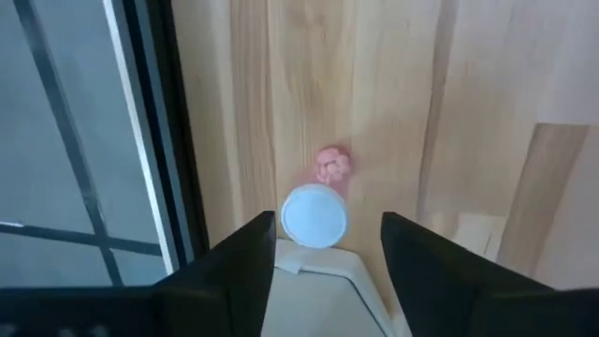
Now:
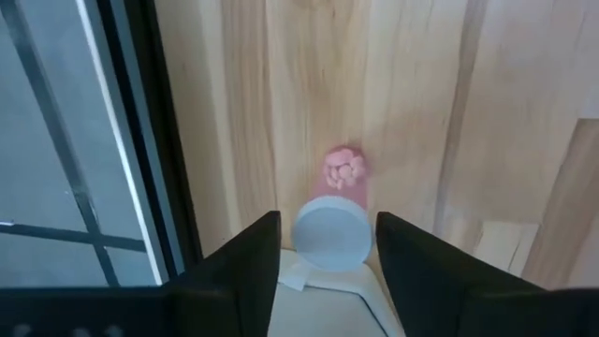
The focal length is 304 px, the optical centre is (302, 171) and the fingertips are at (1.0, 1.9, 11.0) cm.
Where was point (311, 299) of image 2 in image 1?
[304, 282]
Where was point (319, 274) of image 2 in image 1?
[312, 259]
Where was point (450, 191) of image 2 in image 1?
[429, 187]
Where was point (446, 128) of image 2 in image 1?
[424, 132]
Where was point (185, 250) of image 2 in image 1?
[195, 241]
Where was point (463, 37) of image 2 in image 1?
[435, 54]
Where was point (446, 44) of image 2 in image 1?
[421, 58]
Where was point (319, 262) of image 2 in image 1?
[310, 247]
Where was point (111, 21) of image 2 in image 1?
[139, 37]
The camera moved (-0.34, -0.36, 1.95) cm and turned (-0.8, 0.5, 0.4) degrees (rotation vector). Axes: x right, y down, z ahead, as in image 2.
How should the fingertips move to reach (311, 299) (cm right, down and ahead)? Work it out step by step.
Same point in image 1: (304, 282)
Lens distortion: small
Corrected for the turn = (304, 282) rotated by (0.8, -0.5, -0.4) degrees = (302, 277)
Disparity in y = 277 - 299 = -22 px
Pixels from centre = 277 - 171 = 106 px
Depth = (focal length × move down - pixels from centre × move ahead) / disparity = (304 × (-0.36) - 106 × 1.95) / (-22) = (-109.44 - 206.7) / (-22) = -316.14 / (-22) = 14.4 cm
Right of the camera = (x - centre x) × depth / focal length = (311 - 302) × 14.4 / 304 = 0.4 cm
Down from the camera = (y - centre y) × depth / focal length = (299 - 171) × 14.4 / 304 = 6.1 cm
From the fingertips = (right, down, depth) - fingertips = (0.4, 6.1, 14.4) - (1.0, 1.9, 11.0) = (-0.6, 4.2, 3.4) cm
If I closed now, would that point be between the fingertips? no
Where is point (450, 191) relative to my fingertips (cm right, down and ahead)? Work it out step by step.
Same point in image 1: (429, 187)
Lens distortion: small
Corrected for the turn = (429, 187) rotated by (0.8, -0.5, -0.4) degrees = (426, 182)
Disparity in x = 426 - 450 = -24 px
Pixels from centre = 426 - 302 = 124 px
Depth = (focal length × move right - pixels from centre × move ahead) / disparity = (304 × (-0.34) - 124 × 1.95) / (-24) = (-103.36 - 241.8) / (-24) = -345.16 / (-24) = 14.4 cm
Right of the camera = (x - centre x) × depth / focal length = (450 - 302) × 14.4 / 304 = 7.0 cm
Down from the camera = (y - centre y) × depth / focal length = (191 - 171) × 14.4 / 304 = 0.9 cm
From the fingertips = (right, down, depth) - fingertips = (7.0, 0.9, 14.4) - (1.0, 1.9, 11.0) = (6.0, -1.0, 3.4) cm
If I closed now, would that point be between the fingertips? no
